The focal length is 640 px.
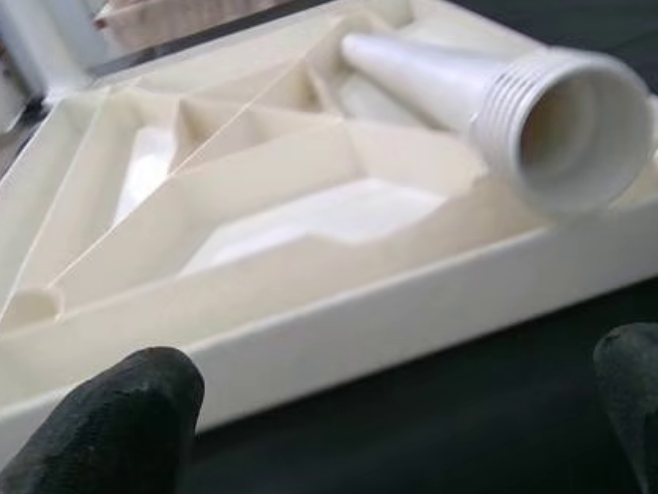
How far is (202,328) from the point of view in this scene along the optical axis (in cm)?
23.7

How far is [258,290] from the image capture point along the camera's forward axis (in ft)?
0.776

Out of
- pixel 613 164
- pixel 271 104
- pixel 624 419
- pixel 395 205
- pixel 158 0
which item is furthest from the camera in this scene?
pixel 158 0

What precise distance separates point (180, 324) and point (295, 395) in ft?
0.179

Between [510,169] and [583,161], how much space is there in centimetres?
2.7

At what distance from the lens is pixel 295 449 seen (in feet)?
0.682

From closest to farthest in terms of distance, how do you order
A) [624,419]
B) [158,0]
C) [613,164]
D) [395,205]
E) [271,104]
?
[624,419] < [613,164] < [395,205] < [271,104] < [158,0]

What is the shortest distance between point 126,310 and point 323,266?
7.3 cm

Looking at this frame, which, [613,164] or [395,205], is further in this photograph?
[395,205]

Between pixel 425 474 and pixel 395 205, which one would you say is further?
pixel 395 205

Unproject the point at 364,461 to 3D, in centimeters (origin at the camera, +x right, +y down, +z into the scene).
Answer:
(1.1, 6.7, 19.7)

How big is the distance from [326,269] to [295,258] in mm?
12

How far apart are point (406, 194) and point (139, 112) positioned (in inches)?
12.33

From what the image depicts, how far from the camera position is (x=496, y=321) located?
0.213m

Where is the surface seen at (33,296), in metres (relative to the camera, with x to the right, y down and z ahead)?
(-0.120, 0.021, 0.270)

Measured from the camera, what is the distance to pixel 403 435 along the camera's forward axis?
0.662 feet

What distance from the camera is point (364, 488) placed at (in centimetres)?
19.1

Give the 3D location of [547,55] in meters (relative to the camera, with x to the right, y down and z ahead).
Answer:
(0.062, -0.054, 0.183)

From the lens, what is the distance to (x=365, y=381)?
0.734 ft

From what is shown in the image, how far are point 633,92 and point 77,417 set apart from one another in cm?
16.2

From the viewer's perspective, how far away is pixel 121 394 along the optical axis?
0.080 m

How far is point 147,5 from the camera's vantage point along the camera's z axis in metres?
1.361

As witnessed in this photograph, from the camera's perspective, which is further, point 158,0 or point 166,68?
point 158,0
